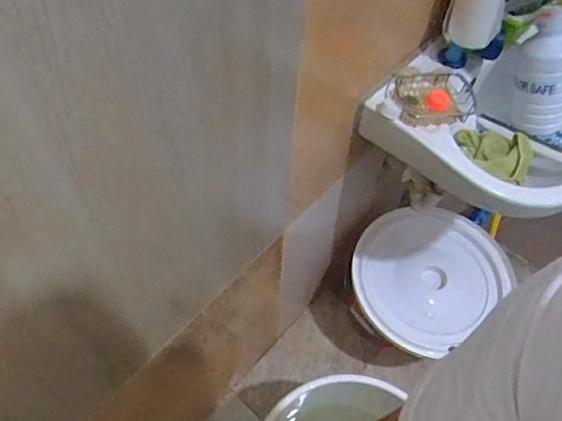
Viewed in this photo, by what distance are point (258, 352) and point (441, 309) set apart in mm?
493

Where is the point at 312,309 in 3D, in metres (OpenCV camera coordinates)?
(0.093, 0.288, 1.432)

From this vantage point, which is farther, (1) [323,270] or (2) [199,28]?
(1) [323,270]

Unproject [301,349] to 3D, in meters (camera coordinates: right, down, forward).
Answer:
(0.057, 0.381, 1.350)

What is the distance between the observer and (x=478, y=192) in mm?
744

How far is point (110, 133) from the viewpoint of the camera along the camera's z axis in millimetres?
408

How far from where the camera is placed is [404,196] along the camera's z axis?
3.935ft

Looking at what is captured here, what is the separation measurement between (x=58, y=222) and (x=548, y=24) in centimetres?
79.7

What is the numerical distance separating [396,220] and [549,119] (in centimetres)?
47.5

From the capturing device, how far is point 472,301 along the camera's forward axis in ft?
3.803

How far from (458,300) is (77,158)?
99.9 centimetres

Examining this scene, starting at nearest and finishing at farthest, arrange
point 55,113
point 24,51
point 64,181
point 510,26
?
point 24,51 < point 55,113 < point 64,181 < point 510,26

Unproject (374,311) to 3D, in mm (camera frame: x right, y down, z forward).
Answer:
(216, 233, 1128)

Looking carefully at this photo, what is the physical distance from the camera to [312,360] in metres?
1.344

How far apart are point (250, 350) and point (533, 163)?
853 millimetres

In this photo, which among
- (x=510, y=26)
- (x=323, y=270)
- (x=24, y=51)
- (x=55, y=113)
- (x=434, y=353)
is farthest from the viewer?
(x=323, y=270)

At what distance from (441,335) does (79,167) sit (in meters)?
0.946

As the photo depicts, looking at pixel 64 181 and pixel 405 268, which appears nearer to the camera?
pixel 64 181

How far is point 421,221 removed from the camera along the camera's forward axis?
1.256m

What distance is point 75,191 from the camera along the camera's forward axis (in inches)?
16.18

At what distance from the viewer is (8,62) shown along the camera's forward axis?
301mm

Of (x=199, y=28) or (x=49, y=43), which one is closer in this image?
(x=49, y=43)

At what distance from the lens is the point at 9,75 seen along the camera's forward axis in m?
0.307
